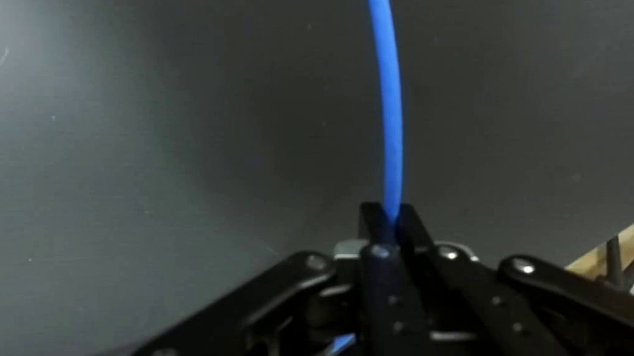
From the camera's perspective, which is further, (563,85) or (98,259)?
(563,85)

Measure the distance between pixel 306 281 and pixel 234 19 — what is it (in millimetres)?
147

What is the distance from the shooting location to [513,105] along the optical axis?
30.2 centimetres

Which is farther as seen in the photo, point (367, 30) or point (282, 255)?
point (282, 255)

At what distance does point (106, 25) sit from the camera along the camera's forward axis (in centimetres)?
19.6

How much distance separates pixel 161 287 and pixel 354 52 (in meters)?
0.17

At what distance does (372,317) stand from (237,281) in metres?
0.21

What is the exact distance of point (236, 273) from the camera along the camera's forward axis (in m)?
0.28

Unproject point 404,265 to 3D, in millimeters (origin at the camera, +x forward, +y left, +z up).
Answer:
(127, -24, -24)

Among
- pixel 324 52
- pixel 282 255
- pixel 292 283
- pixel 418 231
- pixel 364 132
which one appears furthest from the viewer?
pixel 282 255

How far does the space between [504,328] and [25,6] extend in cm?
20.4

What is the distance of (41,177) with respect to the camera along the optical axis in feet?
0.70

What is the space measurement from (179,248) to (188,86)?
0.311ft

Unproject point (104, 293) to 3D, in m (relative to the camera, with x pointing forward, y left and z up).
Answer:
(0.256, 0.120, -0.065)

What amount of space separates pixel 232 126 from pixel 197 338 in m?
0.16

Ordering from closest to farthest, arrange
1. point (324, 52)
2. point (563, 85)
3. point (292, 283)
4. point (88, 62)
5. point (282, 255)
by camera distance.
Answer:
point (292, 283), point (88, 62), point (324, 52), point (282, 255), point (563, 85)

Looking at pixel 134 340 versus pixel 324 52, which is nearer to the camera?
pixel 324 52

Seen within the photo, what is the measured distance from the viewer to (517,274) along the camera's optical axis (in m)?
0.12

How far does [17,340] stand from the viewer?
249mm

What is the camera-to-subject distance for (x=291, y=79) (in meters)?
0.24

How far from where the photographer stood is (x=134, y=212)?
0.24m

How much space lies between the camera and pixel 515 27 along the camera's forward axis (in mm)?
275

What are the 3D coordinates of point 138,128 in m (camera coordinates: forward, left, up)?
(0.221, 0.086, 0.024)
